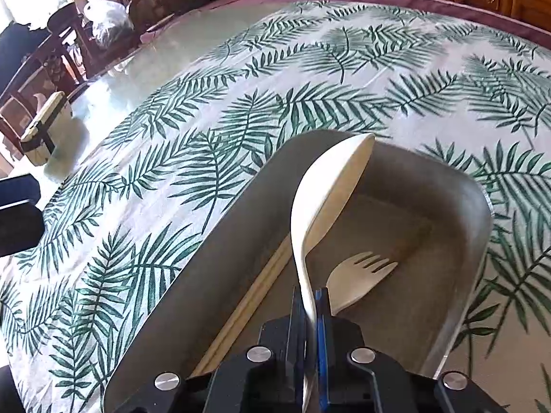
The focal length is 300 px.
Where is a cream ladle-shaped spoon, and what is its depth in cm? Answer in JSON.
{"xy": [328, 193], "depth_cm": 11.6}
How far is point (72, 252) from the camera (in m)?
0.232
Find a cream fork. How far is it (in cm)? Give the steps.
Location: (359, 279)
Edges: (342, 261), (369, 292)
Size in the image = √((369 − 342)² + (292 − 261)²) = 41 px
Physical size ≈ 2.4 cm
Distance from the camera = focal length × physical size ÷ size in the image = 300 × 2.4 ÷ 41 = 17.6 cm
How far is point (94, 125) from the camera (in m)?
0.381
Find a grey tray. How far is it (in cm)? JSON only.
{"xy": [473, 208], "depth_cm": 13.5}
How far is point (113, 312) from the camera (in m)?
0.188
